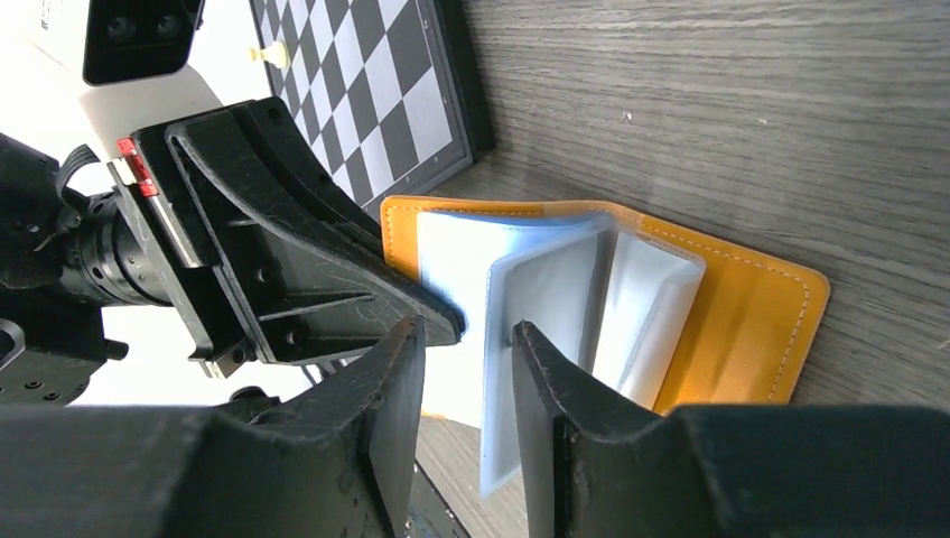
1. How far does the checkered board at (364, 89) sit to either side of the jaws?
Left: 6.5 cm.
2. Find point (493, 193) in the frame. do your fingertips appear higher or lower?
Lower.
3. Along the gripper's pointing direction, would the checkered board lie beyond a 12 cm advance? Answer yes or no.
Yes.
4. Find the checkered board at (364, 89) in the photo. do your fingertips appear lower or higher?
Lower.
